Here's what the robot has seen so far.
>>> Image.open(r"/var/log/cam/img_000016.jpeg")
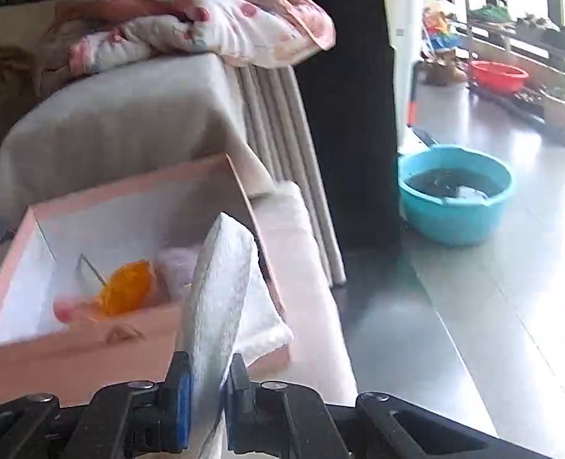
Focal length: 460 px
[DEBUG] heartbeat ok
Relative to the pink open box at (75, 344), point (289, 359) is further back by 43 millimetres.
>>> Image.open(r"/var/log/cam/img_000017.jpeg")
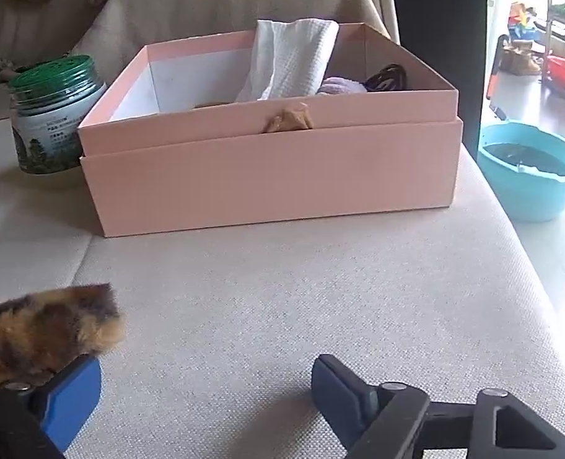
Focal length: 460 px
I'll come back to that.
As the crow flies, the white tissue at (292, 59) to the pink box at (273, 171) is 151 millimetres.
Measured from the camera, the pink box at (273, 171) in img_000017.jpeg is 238 millimetres away.
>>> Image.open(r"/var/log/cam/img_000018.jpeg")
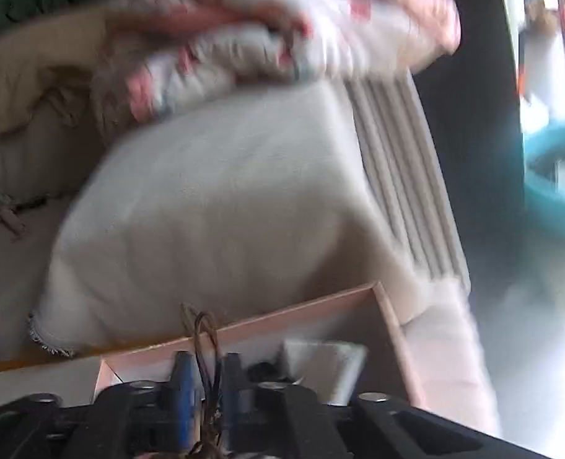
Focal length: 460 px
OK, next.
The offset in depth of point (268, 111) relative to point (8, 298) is -293 millimetres.
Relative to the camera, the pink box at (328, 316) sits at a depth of 292 millimetres.
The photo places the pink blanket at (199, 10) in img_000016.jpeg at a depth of 550 millimetres.
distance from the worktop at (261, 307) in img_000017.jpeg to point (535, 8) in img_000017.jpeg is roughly 3551 millimetres
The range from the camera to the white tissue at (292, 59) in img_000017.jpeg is 347 millimetres.
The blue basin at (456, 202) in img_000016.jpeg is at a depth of 1148 millimetres.
